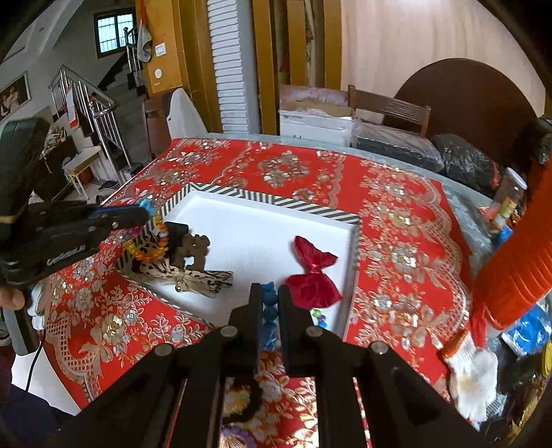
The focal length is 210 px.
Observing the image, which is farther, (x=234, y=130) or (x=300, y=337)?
(x=234, y=130)

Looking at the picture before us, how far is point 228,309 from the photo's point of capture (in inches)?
10.03

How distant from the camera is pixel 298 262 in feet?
0.985

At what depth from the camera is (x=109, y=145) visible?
176.3cm

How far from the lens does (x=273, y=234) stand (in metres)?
0.338

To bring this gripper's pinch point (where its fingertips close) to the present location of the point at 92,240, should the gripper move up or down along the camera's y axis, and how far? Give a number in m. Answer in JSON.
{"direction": "up", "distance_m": 0.034}

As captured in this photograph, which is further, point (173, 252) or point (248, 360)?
point (173, 252)

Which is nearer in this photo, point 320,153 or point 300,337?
point 300,337

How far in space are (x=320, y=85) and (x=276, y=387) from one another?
1.213m

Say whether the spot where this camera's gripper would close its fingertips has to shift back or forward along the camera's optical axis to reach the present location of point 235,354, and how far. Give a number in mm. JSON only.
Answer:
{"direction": "back", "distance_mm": 59}

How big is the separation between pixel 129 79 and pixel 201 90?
2912 mm

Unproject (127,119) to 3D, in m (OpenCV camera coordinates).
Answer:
(-2.049, -1.719, 2.274)

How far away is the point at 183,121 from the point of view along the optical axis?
100.6 cm

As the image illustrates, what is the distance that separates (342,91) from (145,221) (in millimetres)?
993

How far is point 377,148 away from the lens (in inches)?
22.25

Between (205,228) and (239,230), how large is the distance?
0.060 m

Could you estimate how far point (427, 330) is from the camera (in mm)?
206

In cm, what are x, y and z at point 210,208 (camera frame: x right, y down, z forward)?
(-10.7, -5.2, 39.1)

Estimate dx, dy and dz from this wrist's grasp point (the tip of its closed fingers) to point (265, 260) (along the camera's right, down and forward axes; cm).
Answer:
(-0.2, -0.1, 17.7)

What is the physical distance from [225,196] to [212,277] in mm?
178

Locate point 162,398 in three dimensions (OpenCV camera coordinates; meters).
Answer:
(-0.031, 0.048, 0.043)

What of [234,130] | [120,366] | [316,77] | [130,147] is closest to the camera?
[120,366]

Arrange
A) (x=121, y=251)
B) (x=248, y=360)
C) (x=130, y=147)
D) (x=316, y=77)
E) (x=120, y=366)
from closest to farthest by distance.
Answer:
(x=248, y=360) → (x=120, y=366) → (x=121, y=251) → (x=316, y=77) → (x=130, y=147)

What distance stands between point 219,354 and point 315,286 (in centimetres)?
19.5

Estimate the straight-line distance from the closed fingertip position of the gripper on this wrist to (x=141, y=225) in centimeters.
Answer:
13.6

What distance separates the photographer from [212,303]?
0.858ft

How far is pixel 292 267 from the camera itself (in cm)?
29.4
